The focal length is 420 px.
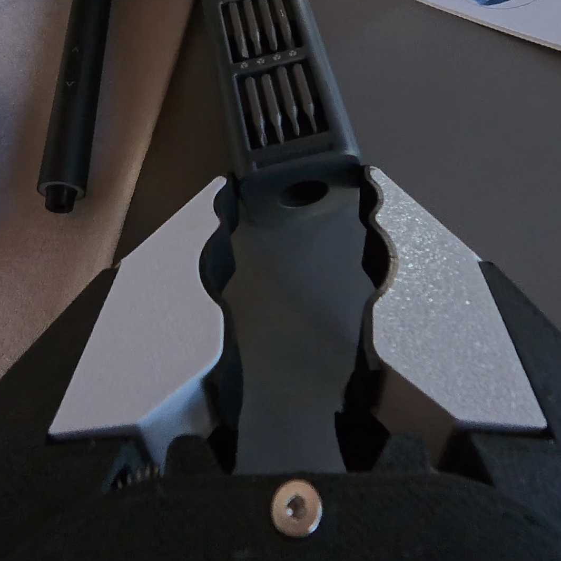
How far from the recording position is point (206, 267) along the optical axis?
96 millimetres

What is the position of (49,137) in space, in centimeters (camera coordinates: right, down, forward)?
(-9.0, -5.8, 16.5)

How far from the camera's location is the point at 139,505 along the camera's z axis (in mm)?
57

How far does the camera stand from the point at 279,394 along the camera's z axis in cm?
14.4

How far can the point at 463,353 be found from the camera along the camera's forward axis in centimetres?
7.5

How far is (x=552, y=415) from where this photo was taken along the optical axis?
0.216 ft

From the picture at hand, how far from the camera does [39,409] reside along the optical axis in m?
0.07

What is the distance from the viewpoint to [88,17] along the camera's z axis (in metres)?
0.18

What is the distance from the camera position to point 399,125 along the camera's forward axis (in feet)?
0.53

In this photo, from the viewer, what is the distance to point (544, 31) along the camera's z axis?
16.1 cm
